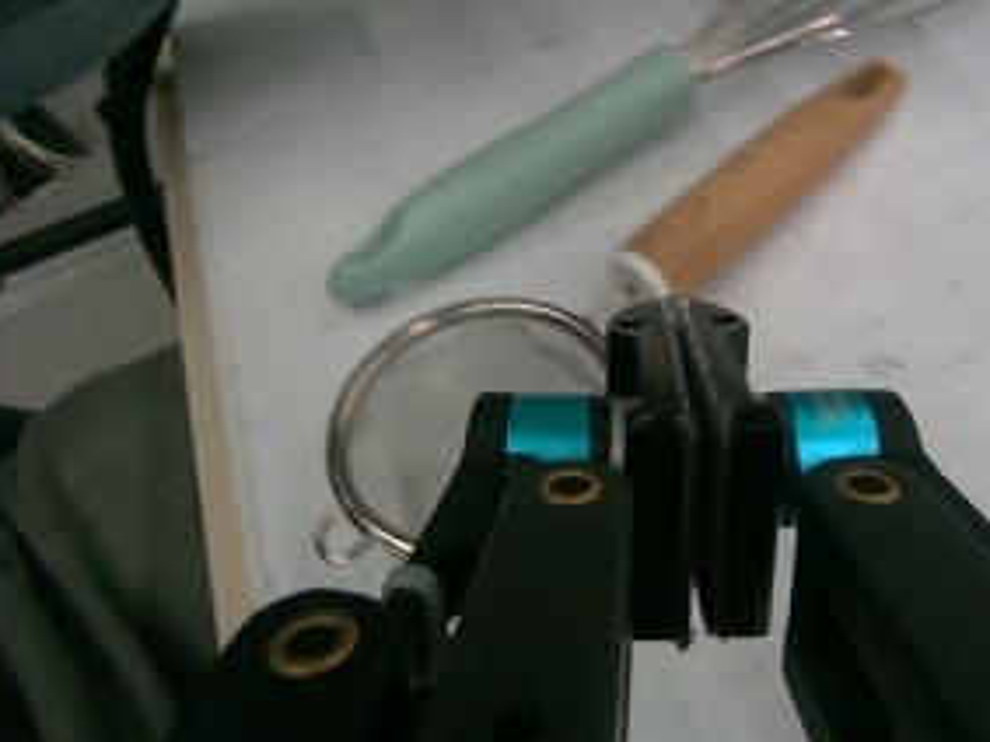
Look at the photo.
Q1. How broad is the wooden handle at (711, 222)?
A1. 2.1 centimetres.

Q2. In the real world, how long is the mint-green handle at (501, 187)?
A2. 13.0 centimetres.

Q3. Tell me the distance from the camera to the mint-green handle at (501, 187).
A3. 23.0 centimetres.

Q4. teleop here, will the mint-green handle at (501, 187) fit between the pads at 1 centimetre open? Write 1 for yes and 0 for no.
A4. 0

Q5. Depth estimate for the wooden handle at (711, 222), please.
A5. 19.6 centimetres.

